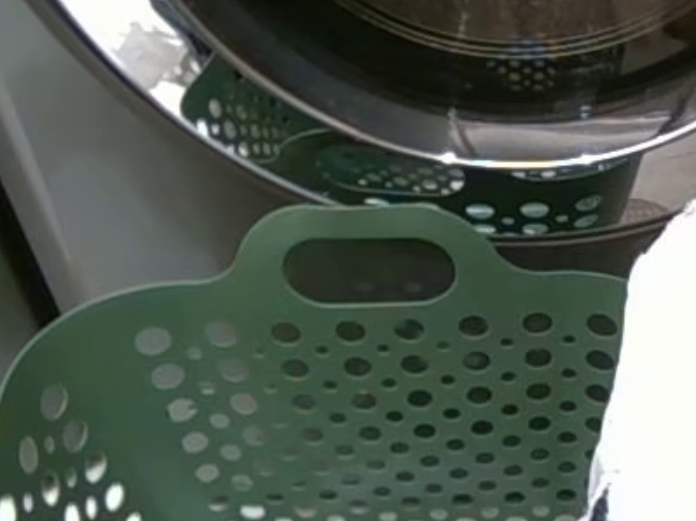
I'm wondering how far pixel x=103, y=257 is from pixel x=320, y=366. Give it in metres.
0.164 m.
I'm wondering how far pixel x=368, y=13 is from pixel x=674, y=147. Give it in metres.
0.191 m.
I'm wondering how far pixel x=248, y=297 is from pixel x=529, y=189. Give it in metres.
0.182 m.
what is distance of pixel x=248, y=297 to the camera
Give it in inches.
28.7 in.
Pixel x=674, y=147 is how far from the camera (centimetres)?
65.5 cm.
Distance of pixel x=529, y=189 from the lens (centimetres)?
69.2 cm.
